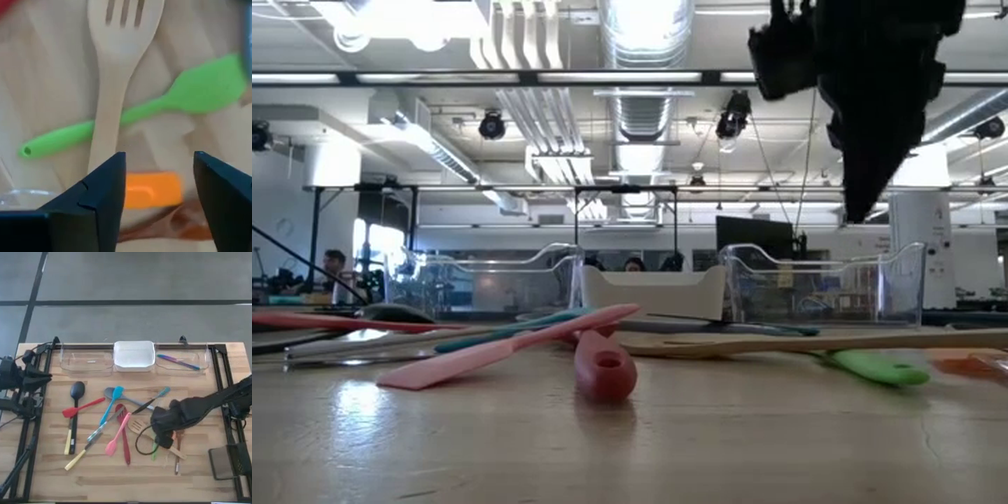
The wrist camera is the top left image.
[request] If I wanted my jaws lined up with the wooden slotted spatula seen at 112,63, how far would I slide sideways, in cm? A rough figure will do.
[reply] About 4 cm left, I think.
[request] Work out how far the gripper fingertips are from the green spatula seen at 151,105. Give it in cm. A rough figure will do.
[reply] Close to 9 cm.
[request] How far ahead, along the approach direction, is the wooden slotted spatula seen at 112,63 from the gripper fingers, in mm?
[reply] Close to 100 mm.
